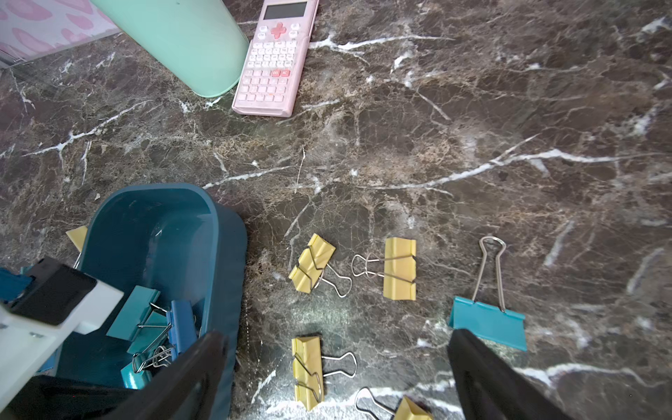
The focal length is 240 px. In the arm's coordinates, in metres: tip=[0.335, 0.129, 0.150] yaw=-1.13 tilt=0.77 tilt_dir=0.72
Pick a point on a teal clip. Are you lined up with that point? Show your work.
Teal clip: pixel (489, 323)
Where the gripper would land, going straight down: (372, 309)
Gap right in the picture ~ 0.094 m
Gap up in the picture ~ -0.005 m
Picture right, in the arm's axes = (cos(yaw), sin(yaw)) = (cos(-1.13), sin(-1.13)) = (0.427, -0.904)
Picture up, in the arm's axes = (-sin(yaw), cos(yaw)) = (0.904, 0.427)
Move = gap right * picture right + gap up * picture up = 0.094 * (0.427, -0.904) + (-0.005) * (0.904, 0.427) = (0.036, -0.087) m
New position = tip + move = (0.335, 0.129) + (0.036, -0.087) = (0.371, 0.042) m
Distance to move = sqrt(0.036**2 + (-0.087)**2) = 0.094 m
Lined up (within 0.02 m)? 0.094 >= 0.02, so no
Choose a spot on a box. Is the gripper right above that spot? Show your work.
Box: pixel (225, 255)
Where the gripper would land, going straight down: (372, 309)
Gap right in the picture ~ -0.124 m
Gap up in the picture ~ 0.043 m
Picture right, in the arm's axes = (cos(yaw), sin(yaw)) = (cos(-1.13), sin(-1.13)) = (0.427, -0.904)
Picture up, in the arm's axes = (-sin(yaw), cos(yaw)) = (0.904, 0.427)
Move = gap right * picture right + gap up * picture up = -0.124 * (0.427, -0.904) + 0.043 * (0.904, 0.427) = (-0.014, 0.130) m
New position = tip + move = (0.335, 0.129) + (-0.014, 0.130) = (0.321, 0.259) m
Distance to move = sqrt((-0.014)**2 + 0.130**2) = 0.131 m
Lined up (within 0.02 m)? 0.131 >= 0.02, so no
